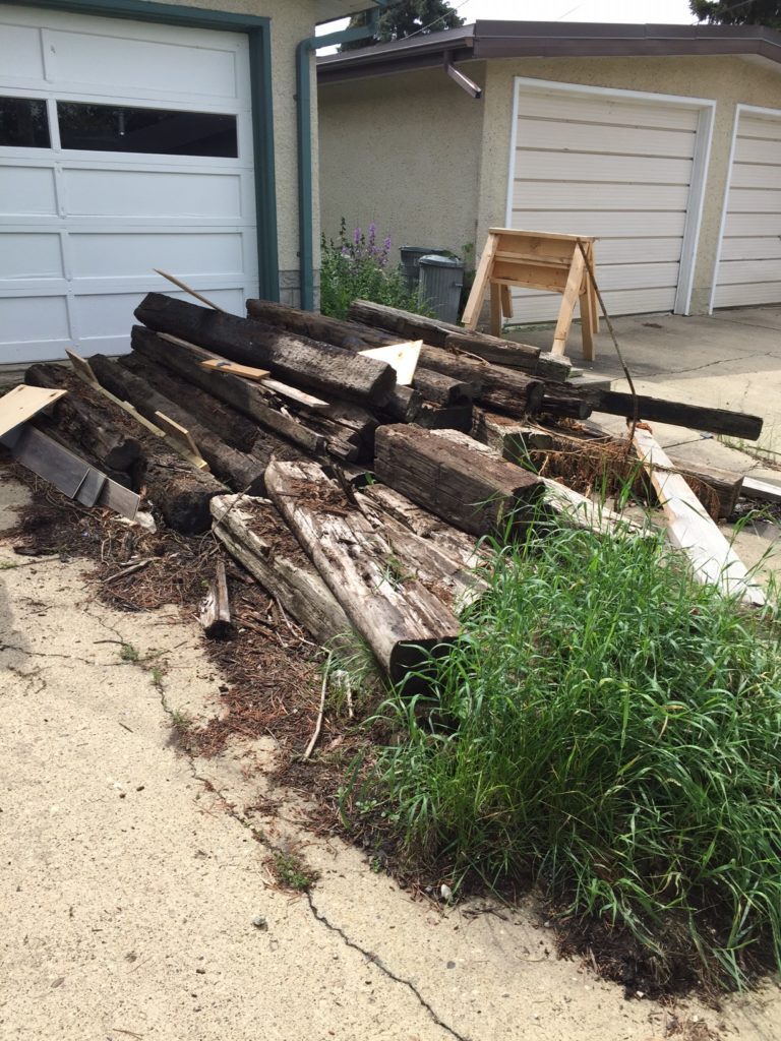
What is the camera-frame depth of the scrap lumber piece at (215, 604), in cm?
376.6
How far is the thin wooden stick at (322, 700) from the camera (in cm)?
307.0
